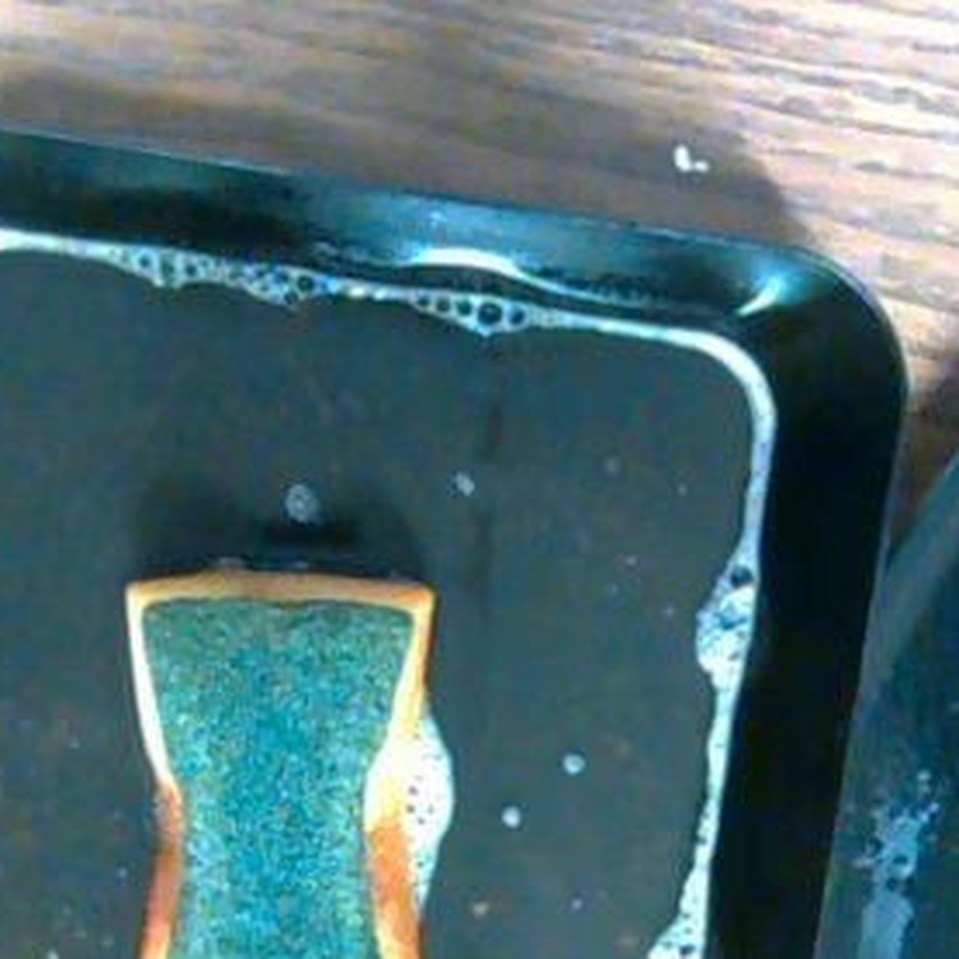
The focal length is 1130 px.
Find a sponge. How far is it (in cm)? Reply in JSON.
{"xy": [278, 659], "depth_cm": 19.2}
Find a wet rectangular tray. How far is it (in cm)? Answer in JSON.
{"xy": [147, 365], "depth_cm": 21.4}
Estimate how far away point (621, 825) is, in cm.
22.5
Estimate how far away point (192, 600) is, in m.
0.192
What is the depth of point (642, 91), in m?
0.222
